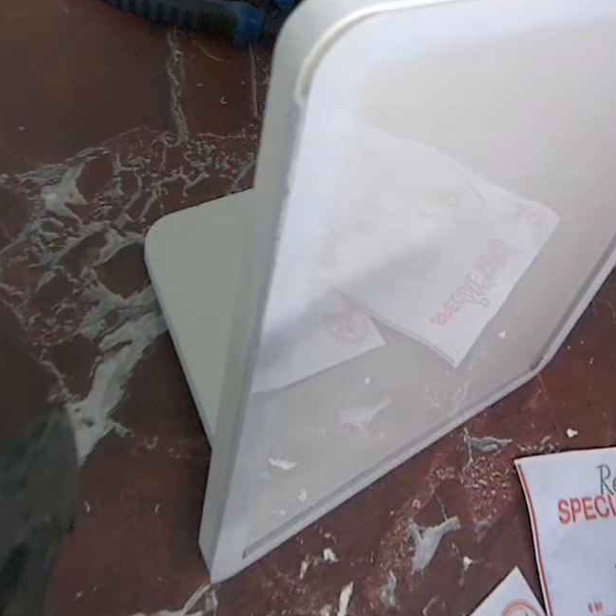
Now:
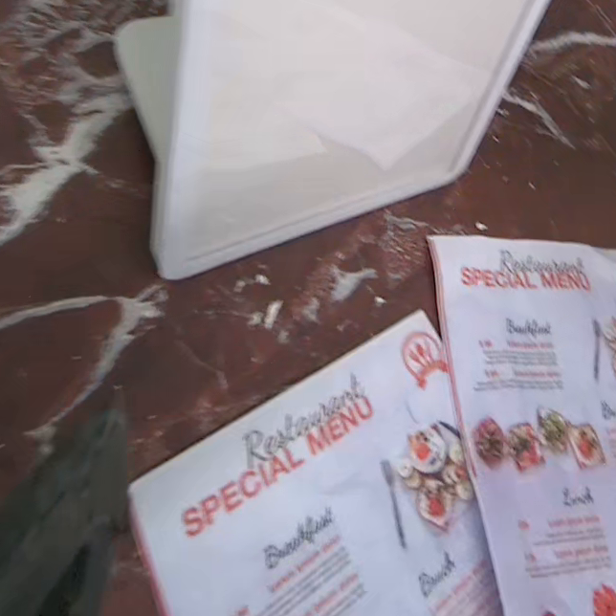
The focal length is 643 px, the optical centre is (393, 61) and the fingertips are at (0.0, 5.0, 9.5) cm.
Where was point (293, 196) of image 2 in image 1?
[365, 438]
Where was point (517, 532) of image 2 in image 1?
out of view
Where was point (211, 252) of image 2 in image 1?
[273, 533]
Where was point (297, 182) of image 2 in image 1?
[368, 417]
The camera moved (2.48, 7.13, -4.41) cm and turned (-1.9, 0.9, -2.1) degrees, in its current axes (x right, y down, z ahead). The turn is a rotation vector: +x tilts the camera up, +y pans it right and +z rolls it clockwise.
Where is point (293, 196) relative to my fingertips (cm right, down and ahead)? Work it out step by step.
In image 1: (365, 438)
Lens distortion: small
Corrected for the turn = (365, 438) rotated by (1.9, -0.9, 2.1) degrees = (342, 409)
Disparity in y = 409 − 196 = 213 px
Pixels from centre = 409 − 61 = 348 px
Depth = (focal length × move down − pixels from centre × move ahead) ÷ disparity = (643 × 7.13 − 348 × (-4.41)) ÷ 213 = (4584.59 − (-1534.68)) ÷ 213 = 6119.27 ÷ 213 = 28.7 cm
Right of the camera ≈ -4.5 cm
Down from the camera ≈ 5.7 cm
From the fingertips = (right, down, depth) − fingertips = (-4.5, 5.7, 28.7) − (0.0, 5.0, 9.5) = (-4.5, 0.7, 19.2) cm
Between the fingers? no
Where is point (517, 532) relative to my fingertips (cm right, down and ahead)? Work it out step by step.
In image 1: out of view, so can't triangulate
Depth by eye ≈ 26.5 cm
Right of the camera ≈ 5.1 cm
Down from the camera ≈ 18.2 cm
From the fingertips = (right, down, depth) − fingertips = (5.1, 18.2, 26.5) − (0.0, 5.0, 9.5) = (5.1, 13.2, 17.0) cm
Between the fingers? no
